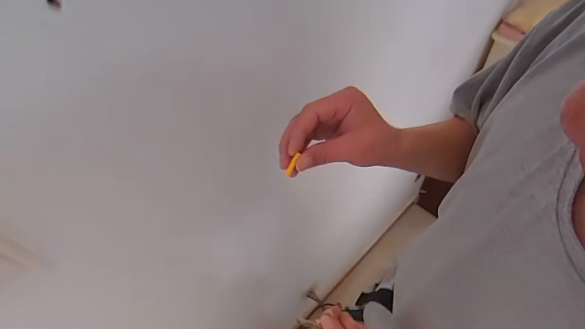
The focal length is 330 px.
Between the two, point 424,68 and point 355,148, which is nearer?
point 355,148

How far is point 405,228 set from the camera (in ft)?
5.169

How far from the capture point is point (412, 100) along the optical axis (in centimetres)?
114.6

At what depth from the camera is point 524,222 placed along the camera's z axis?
24.8 centimetres

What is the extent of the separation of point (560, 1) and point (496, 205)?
40.55 inches

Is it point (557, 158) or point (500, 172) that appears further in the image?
point (500, 172)

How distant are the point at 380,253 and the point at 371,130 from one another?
1.315 metres

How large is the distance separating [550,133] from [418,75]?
0.879m

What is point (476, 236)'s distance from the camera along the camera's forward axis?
30.2 centimetres

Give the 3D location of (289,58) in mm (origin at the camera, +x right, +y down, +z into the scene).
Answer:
(-7, -289, 901)

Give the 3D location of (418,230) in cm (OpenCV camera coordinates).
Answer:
(61.4, 32.2, 161.0)

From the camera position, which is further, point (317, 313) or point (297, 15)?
point (317, 313)

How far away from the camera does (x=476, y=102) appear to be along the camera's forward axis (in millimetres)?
410

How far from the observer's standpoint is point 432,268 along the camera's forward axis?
381mm

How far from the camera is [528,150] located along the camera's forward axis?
0.270 m

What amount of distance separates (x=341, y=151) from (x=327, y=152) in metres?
0.015

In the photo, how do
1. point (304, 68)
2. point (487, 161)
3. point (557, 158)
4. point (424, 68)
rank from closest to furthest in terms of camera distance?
point (557, 158), point (487, 161), point (304, 68), point (424, 68)

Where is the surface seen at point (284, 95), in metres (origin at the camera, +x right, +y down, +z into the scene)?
(-0.025, -0.216, 1.028)

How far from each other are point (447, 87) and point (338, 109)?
0.960m

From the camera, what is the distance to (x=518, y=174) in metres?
0.269

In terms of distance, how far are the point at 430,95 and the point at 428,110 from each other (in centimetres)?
6.5

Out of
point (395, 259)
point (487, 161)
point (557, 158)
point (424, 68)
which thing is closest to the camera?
point (557, 158)

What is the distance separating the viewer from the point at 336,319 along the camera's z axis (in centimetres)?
40.5
